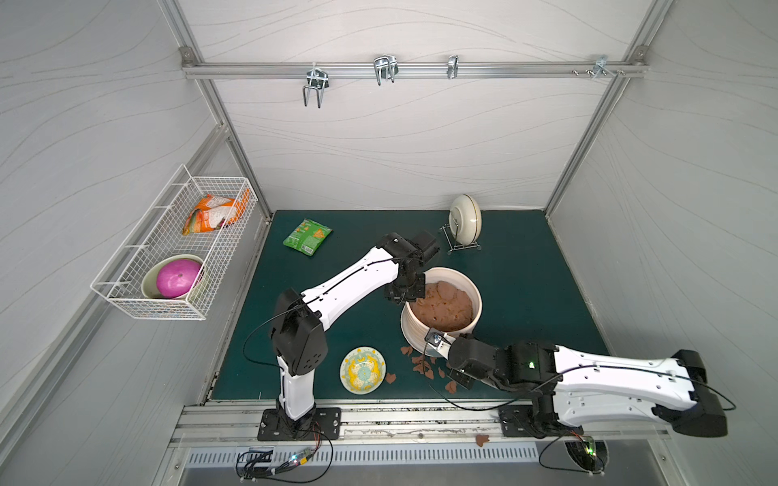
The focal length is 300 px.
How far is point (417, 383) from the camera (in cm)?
82.0
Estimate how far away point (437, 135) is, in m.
0.996
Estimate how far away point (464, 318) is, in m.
0.824
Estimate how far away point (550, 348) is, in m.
0.501
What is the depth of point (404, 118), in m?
0.952
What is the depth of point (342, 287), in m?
0.504
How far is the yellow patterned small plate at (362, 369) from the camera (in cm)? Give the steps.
Edge pixels: (345, 386), (379, 352)
Actual span ≈ 12.4 cm
Span in the image = √((379 − 345)² + (386 − 352)²) = 48 px
Depth = focal length × actual span / span in the image = 300 × 12.4 / 48 = 77.5 cm
